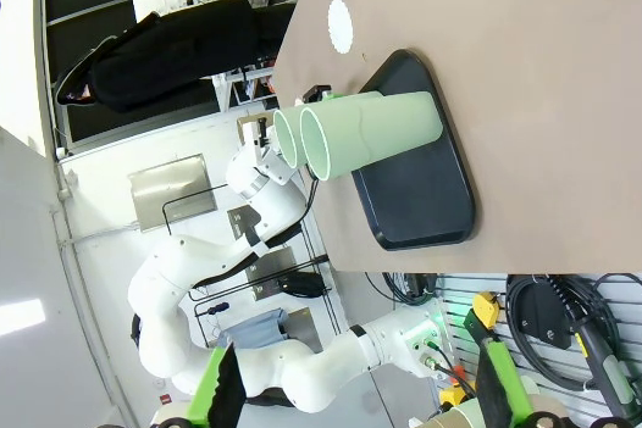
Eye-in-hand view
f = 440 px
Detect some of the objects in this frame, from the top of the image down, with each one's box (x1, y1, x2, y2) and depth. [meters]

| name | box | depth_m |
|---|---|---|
| black plastic tray | [353, 50, 476, 250] | 0.633 |
| light green cup | [300, 91, 443, 180] | 0.467 |
| light green cup | [273, 91, 382, 168] | 0.587 |

